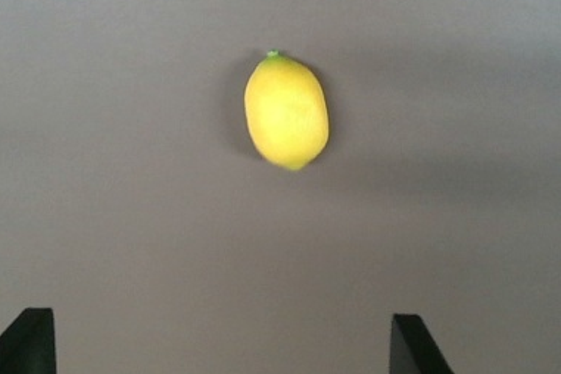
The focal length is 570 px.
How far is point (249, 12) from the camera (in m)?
0.463
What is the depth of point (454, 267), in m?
0.509
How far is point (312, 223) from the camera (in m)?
0.502
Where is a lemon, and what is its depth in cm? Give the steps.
Location: (286, 105)
Edge pixels: (273, 50), (297, 169)
Span in the image = sqrt((297 - 273)^2 + (169 - 50)^2) = 121 px
True span: about 9.5 cm
Depth = focal length * true span / span in the image = 570 * 9.5 / 121 = 44.8 cm
